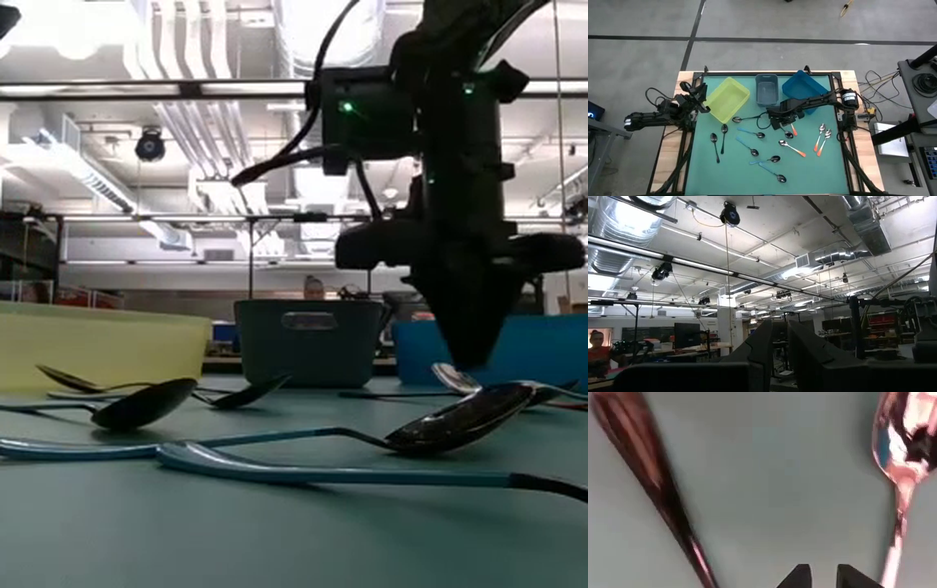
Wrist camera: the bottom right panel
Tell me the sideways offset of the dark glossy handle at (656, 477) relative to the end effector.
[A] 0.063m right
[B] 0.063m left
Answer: B
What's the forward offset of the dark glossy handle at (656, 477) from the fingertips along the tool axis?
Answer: 0.023m
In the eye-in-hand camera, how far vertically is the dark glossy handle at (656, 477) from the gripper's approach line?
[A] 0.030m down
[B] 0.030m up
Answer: B
